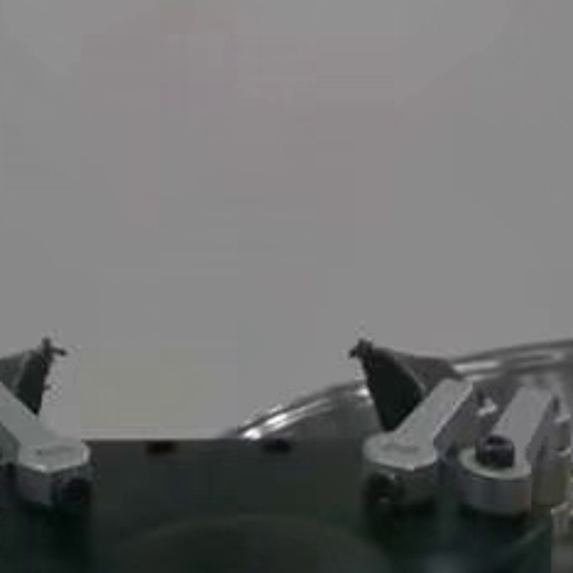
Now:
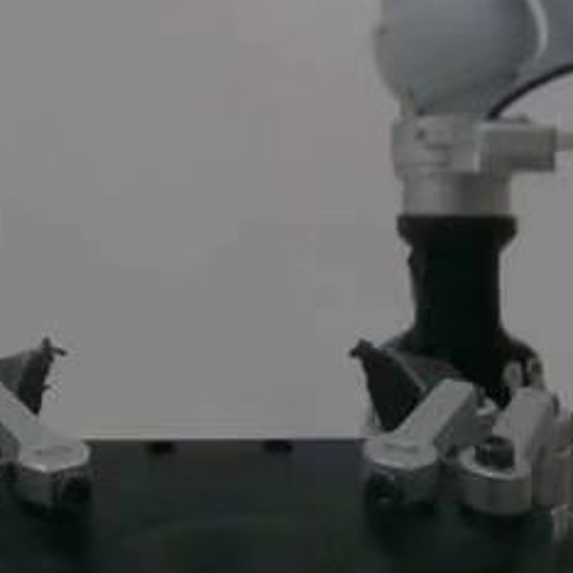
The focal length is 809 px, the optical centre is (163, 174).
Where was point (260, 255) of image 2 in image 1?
[216, 202]
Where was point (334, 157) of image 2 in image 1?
[288, 103]
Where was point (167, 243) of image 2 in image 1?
[122, 191]
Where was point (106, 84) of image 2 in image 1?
[57, 31]
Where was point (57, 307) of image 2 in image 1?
[12, 257]
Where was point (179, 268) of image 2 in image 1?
[135, 215]
